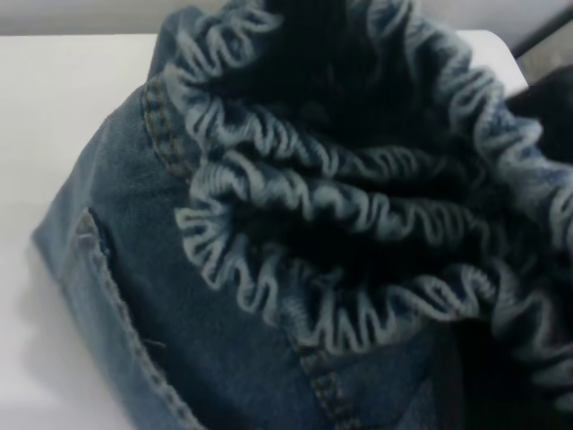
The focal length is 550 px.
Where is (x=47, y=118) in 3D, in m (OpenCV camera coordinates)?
(-0.146, -0.062, 0.331)

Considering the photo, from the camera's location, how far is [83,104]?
345 millimetres

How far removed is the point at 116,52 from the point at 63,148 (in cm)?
8.7

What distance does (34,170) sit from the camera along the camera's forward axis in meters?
0.314

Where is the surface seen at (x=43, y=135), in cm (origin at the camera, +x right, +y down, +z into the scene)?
(-14.6, -5.0, 32.5)

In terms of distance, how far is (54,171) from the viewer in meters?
0.319

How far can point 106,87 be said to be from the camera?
0.358 meters

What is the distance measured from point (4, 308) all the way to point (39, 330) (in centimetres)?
2.0

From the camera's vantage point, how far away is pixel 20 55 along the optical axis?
1.127 feet

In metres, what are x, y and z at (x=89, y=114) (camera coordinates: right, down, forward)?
(-0.127, -0.067, 0.344)

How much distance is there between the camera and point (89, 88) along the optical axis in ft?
1.155

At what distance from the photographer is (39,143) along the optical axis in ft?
1.057

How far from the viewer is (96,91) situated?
1.157 feet

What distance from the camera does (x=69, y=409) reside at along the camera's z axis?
0.271m
